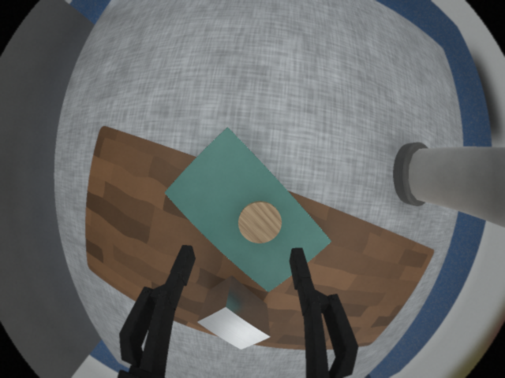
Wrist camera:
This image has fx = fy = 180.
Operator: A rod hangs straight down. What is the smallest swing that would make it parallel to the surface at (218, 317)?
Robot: About 90 deg
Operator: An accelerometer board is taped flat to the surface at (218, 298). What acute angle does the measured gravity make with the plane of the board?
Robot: About 0 deg
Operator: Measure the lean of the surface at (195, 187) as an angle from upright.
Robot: About 90 deg
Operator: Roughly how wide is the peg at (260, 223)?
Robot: About 0.042 meters
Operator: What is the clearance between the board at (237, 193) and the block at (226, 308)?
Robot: About 0.020 meters
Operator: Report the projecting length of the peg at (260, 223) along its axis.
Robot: About 0.007 meters
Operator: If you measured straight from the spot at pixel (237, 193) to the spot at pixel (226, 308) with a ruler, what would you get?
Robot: About 0.114 meters
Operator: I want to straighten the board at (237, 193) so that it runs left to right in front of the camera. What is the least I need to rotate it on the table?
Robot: About 47 deg
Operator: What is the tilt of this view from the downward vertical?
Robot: About 6 deg
